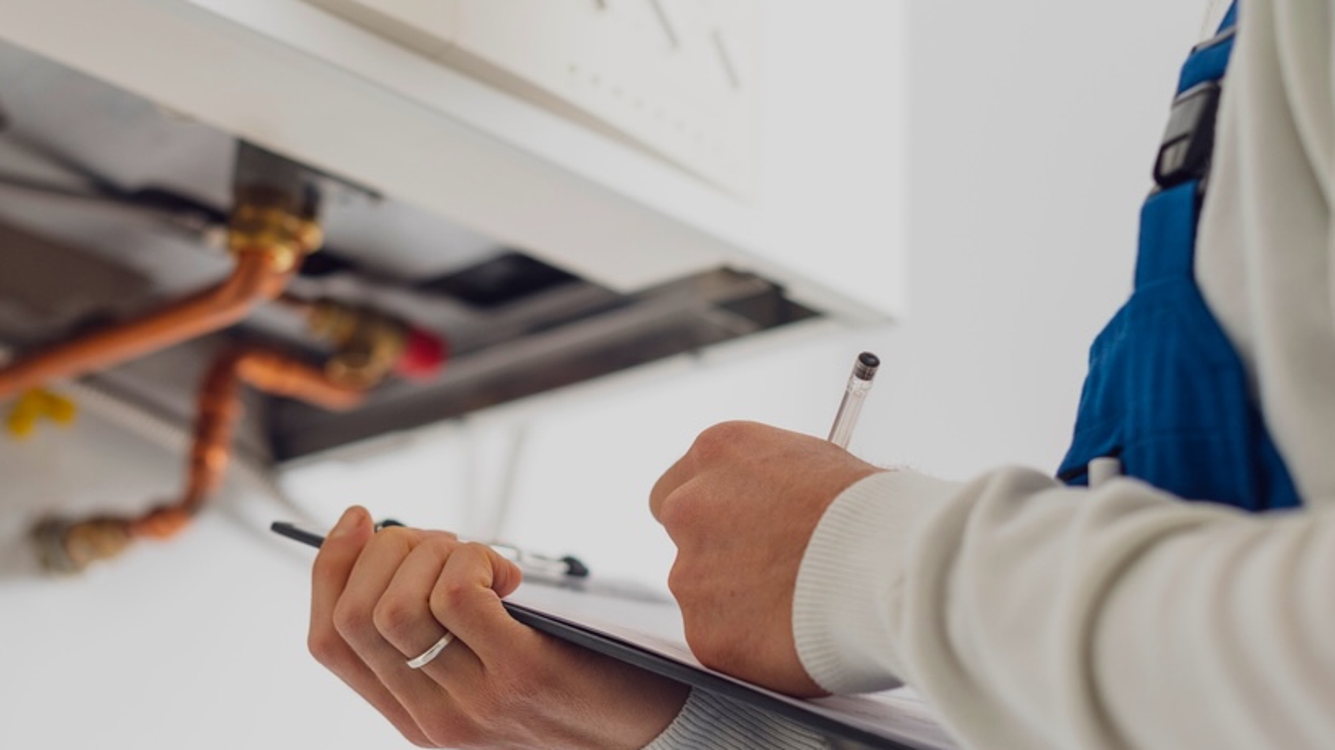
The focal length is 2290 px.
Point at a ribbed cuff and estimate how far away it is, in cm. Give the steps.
Location: (861, 581)
Edges: (831, 692), (891, 472)
Size in the image = √((891 − 831)² + (692 − 472)²) = 228 px
Actual size ≈ 8.3 cm
Depth = focal length × actual size / size in the image = 2290 × 8.3 / 228 = 83.4 cm
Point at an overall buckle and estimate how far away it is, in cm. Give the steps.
Location: (1189, 135)
Edges: (1169, 187), (1210, 82)
Size in the image = √((1210 − 1169)² + (187 − 82)²) = 113 px
Actual size ≈ 4.5 cm
Depth = focal length × actual size / size in the image = 2290 × 4.5 / 113 = 91.2 cm
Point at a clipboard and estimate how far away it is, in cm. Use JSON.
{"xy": [674, 661], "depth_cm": 84.1}
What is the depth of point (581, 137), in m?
1.32
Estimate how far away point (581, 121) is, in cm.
132.6
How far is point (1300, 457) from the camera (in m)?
0.81
